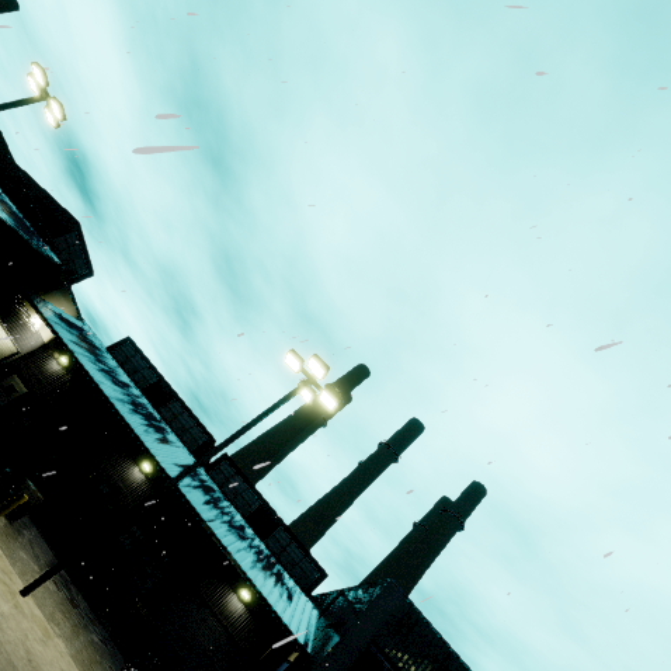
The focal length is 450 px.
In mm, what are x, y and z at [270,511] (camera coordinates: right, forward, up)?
(-4580, 29601, -12198)

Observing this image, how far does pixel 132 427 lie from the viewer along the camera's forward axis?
21.6 m

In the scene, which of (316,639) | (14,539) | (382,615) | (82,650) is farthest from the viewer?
(316,639)

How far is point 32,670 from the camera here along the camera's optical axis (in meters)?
7.41

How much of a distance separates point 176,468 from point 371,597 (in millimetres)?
11552

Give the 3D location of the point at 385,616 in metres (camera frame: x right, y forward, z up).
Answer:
(2.10, 18.58, -12.25)

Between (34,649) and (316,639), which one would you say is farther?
(316,639)

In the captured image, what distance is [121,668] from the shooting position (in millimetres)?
14465

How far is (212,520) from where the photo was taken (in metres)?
21.0

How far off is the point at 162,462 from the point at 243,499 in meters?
10.1

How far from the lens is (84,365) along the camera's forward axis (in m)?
22.7

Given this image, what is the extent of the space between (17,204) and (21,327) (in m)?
7.53

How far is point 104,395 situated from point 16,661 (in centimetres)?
1626

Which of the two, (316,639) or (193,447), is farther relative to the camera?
(193,447)

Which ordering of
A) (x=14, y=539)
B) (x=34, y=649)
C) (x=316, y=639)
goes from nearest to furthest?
(x=34, y=649), (x=14, y=539), (x=316, y=639)

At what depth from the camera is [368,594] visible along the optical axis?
21147 mm

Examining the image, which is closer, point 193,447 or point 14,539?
point 14,539

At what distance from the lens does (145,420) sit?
2455cm

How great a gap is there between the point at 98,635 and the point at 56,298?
19.6m

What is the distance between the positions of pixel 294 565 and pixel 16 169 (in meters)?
31.2

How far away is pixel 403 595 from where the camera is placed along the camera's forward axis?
19.3 meters

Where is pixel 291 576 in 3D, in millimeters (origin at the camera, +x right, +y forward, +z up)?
(-2956, 27724, -15738)

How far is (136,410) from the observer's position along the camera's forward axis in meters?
24.6
